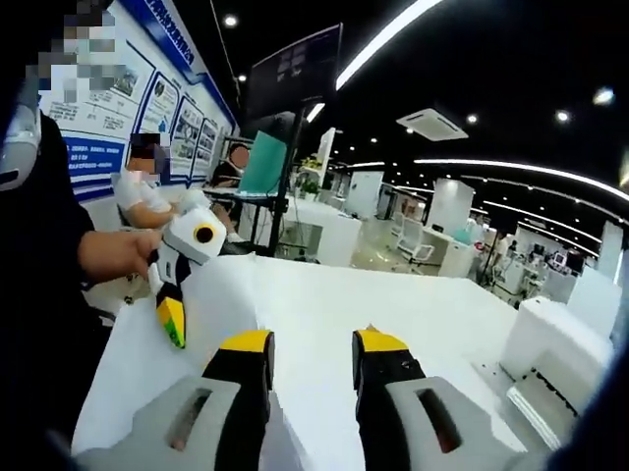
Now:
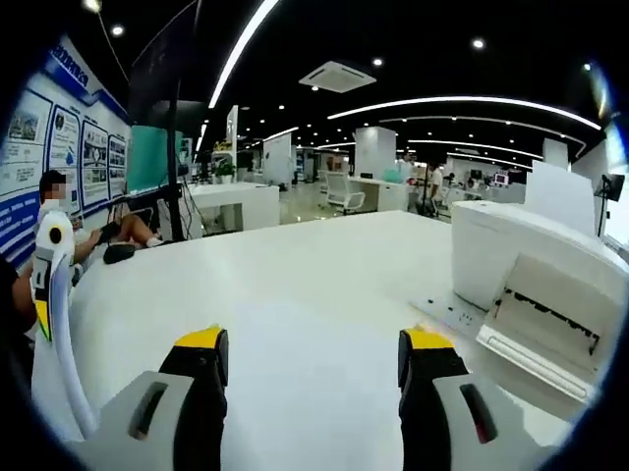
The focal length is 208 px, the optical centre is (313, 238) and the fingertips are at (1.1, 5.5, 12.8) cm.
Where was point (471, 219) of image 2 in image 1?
[527, 318]
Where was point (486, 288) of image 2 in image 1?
[520, 365]
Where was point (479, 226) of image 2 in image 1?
[531, 322]
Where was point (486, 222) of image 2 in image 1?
[536, 320]
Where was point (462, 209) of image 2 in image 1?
[524, 309]
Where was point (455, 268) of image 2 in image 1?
[505, 348]
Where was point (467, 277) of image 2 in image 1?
[512, 354]
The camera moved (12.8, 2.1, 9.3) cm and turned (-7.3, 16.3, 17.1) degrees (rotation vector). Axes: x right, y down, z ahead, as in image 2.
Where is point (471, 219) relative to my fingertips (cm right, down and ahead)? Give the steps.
Match in image 1: (527, 318)
Lens distortion: too large to triangulate
Depth ≈ 18.8 cm
Right of the camera ≈ 18.3 cm
Down from the camera ≈ -2.3 cm
Offset = (right, down, depth) - fingertips = (18.3, -2.3, 18.8) - (1.1, 5.5, 12.8) = (17.2, -7.8, 6.0) cm
Would closing now pinch that exact spot? no
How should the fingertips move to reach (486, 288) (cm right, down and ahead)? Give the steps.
Match in image 1: (520, 365)
Lens distortion: too large to triangulate
Depth ≈ 20.1 cm
Right of the camera ≈ 23.6 cm
Down from the camera ≈ 6.8 cm
Offset = (right, down, depth) - fingertips = (23.6, 6.8, 20.1) - (1.1, 5.5, 12.8) = (22.5, 1.3, 7.3) cm
Would closing now pinch that exact spot? no
